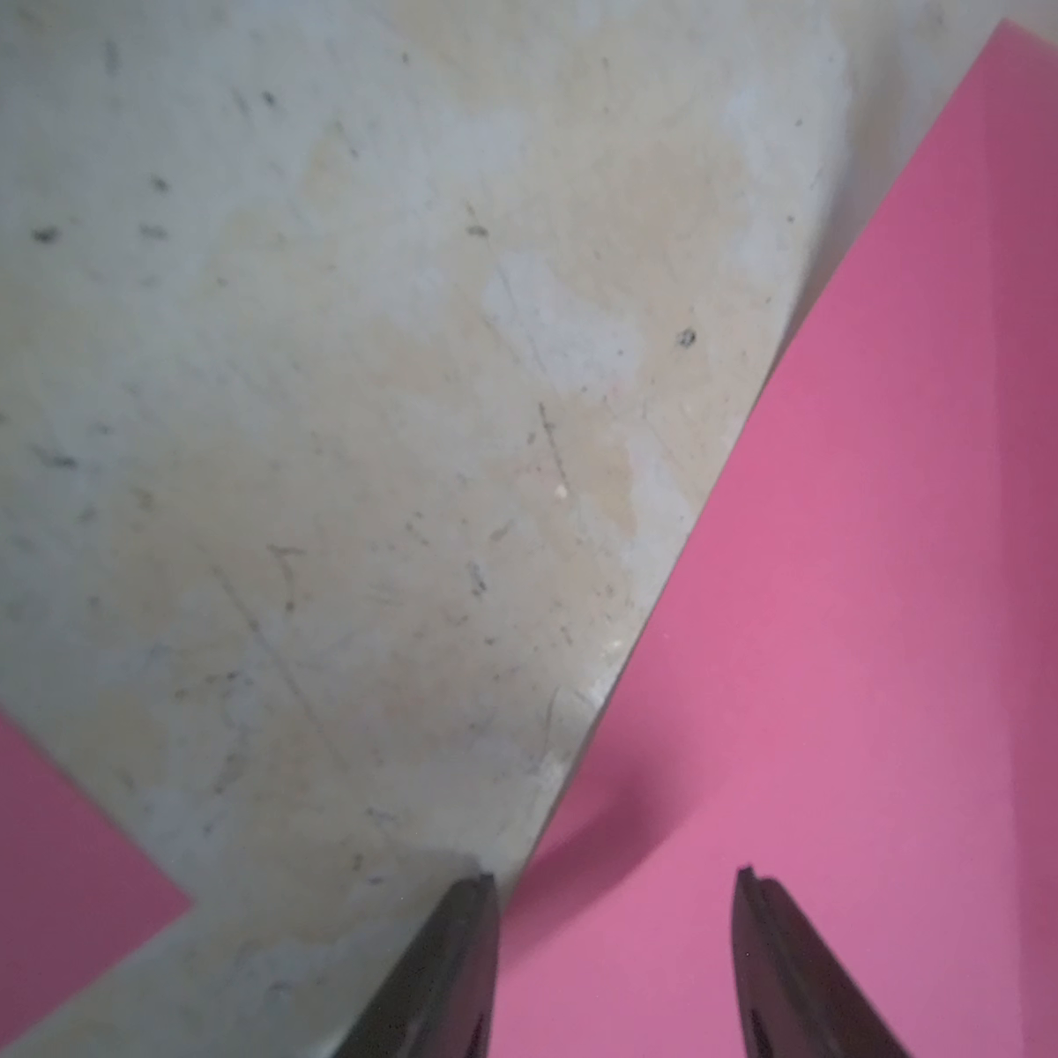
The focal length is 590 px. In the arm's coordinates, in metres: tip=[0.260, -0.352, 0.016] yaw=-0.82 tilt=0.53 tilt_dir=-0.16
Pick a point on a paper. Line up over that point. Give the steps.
Paper: pixel (992, 747)
Spot straight below the gripper: (580, 869)
Gap right in the picture ≈ 0.099 m
Gap up in the picture ≈ 0.002 m
Picture right, in the arm's axes = (cos(yaw), sin(yaw)) = (cos(-0.82), sin(-0.82)) = (0.682, -0.731)
Picture up, in the arm's axes = (-sin(yaw), cos(yaw)) = (0.731, 0.682)
Move = gap right × picture right + gap up × picture up = 0.099 × (0.682, -0.731) + 0.002 × (0.731, 0.682) = (0.069, -0.071) m
Goal = tip + move = (0.260, -0.352) + (0.069, -0.071) = (0.329, -0.423) m
Distance to move = √(0.069² + (-0.071)²) = 0.099 m
Already lined up (within 0.02 m)? 0.099 ≥ 0.02, so no
